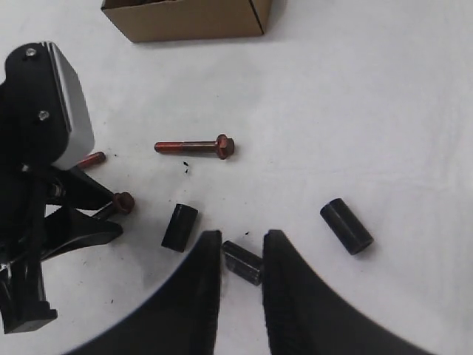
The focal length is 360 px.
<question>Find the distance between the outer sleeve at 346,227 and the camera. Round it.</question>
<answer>23 centimetres.</answer>
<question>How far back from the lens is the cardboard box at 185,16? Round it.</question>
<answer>32 centimetres.</answer>
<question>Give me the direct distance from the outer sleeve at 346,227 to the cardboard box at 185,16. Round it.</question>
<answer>23 centimetres.</answer>
